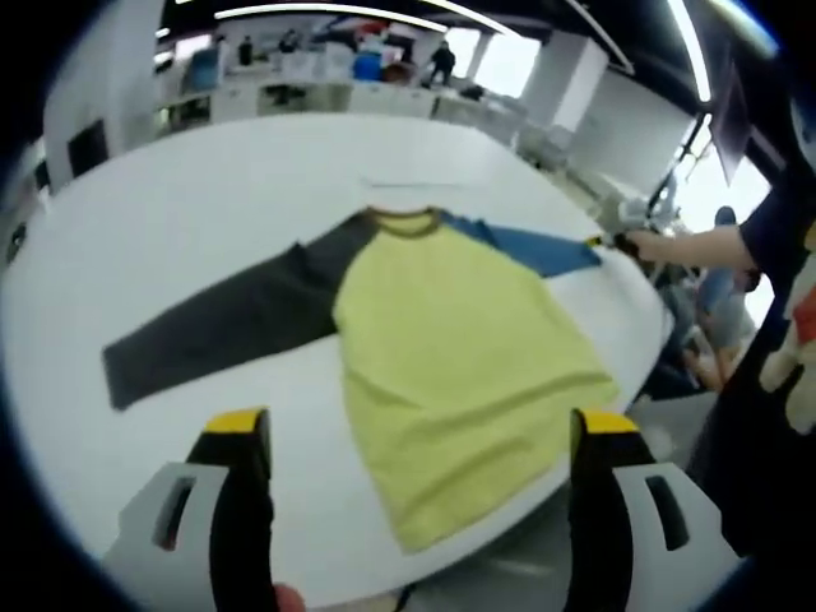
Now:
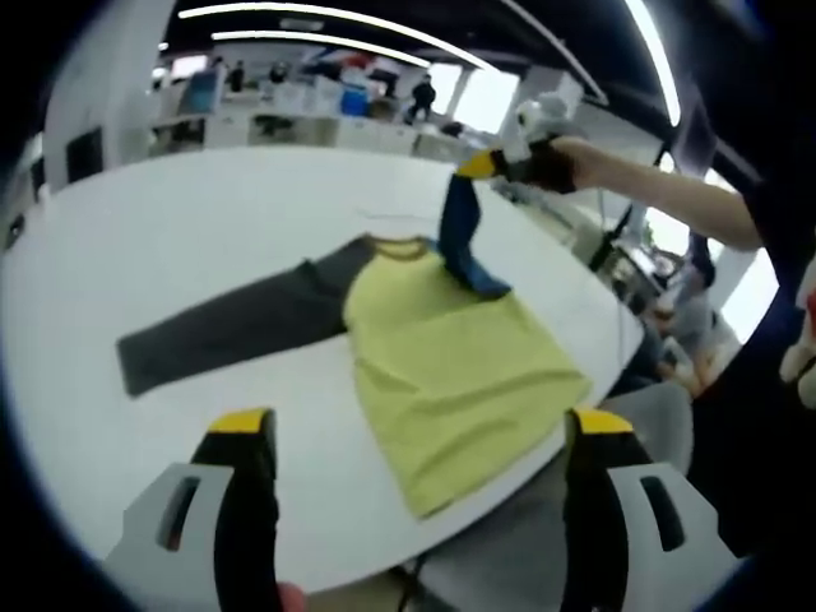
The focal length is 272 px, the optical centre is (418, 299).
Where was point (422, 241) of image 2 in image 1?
[434, 213]
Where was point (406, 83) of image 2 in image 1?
[423, 48]
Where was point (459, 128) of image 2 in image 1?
[480, 91]
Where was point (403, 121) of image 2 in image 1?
[420, 85]
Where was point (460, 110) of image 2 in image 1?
[481, 74]
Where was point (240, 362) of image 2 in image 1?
[219, 372]
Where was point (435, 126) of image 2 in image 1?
[454, 90]
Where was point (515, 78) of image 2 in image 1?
[537, 43]
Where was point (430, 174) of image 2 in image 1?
[447, 137]
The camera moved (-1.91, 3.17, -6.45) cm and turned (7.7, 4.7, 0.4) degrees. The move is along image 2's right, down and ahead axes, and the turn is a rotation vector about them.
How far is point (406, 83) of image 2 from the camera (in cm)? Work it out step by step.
Same point in image 1: (423, 48)
Lens distortion: too large to triangulate
Depth ≈ 426.1 cm
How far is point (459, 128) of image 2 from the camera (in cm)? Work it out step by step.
Same point in image 1: (480, 91)
Lens distortion: too large to triangulate
Depth ≈ 276.9 cm
